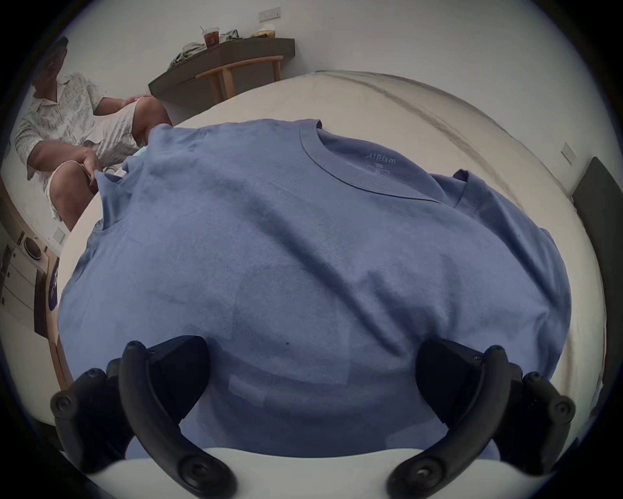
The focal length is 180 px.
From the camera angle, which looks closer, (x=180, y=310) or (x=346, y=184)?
(x=180, y=310)

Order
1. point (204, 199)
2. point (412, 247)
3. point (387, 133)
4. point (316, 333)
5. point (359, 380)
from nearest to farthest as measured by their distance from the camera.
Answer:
point (359, 380), point (316, 333), point (412, 247), point (204, 199), point (387, 133)

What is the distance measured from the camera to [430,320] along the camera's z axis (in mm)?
83

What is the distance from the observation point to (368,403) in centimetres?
6.9

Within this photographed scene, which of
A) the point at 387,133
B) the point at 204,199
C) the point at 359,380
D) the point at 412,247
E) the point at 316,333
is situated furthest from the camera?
the point at 387,133

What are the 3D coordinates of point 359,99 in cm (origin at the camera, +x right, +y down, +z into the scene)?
(10.0, -31.5, 29.3)

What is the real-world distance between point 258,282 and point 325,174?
0.419ft

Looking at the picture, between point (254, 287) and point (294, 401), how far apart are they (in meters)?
0.09

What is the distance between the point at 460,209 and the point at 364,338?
155 mm

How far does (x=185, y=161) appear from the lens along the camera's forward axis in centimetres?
20.3

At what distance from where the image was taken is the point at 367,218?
157 millimetres

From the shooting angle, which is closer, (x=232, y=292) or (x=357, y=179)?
(x=232, y=292)

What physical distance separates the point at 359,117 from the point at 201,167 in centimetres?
23.6

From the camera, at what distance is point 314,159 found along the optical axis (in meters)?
0.20

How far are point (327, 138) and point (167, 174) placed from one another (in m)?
0.23

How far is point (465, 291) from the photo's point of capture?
11.3cm

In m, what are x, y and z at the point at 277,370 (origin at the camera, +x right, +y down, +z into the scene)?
(-0.023, 0.082, 0.107)

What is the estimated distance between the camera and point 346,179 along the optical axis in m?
0.18

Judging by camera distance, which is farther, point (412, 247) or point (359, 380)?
point (412, 247)

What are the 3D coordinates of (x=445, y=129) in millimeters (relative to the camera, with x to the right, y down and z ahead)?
(244, -221, 231)

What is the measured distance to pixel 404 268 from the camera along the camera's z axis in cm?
13.1

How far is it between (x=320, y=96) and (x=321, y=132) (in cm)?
18.0

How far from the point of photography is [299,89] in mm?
360
